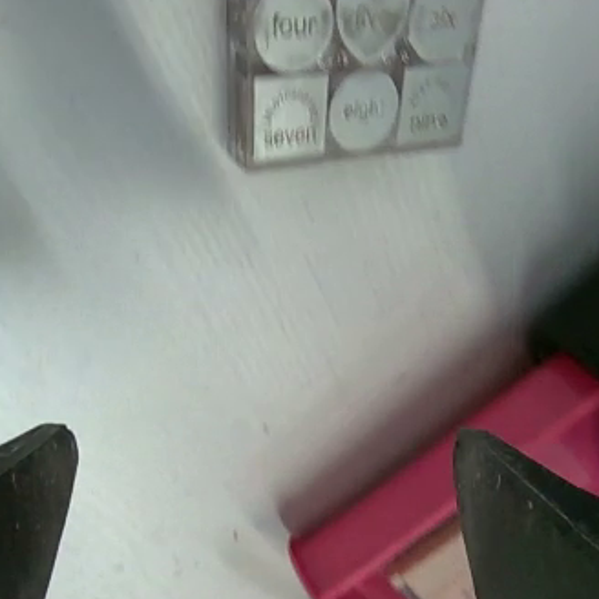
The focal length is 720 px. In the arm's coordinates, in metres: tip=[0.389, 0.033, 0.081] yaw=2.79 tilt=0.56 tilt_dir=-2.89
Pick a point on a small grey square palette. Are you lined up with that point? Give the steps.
Small grey square palette: pixel (355, 13)
Spot straight below the gripper: (159, 309)
Error right in the image ~ 0.050 m
Error up in the image ~ 0.074 m
Image right, in the arm's axes = (cos(yaw), sin(yaw)) = (cos(2.79), sin(2.79)) = (-0.939, 0.344)
Image up, in the arm's axes = (-sin(yaw), cos(yaw)) = (-0.344, -0.939)
Move = error right * image right + error up * image up = 0.050 * (-0.939, 0.344) + 0.074 * (-0.344, -0.939) = (-0.072, -0.052) m
Target = tip + move = (0.389, 0.033) + (-0.072, -0.052) = (0.317, -0.019) m
Distance to move = sqrt((-0.072)**2 + (-0.052)**2) = 0.089 m
Lined up (within 0.02 m)? 0.089 >= 0.02, so no
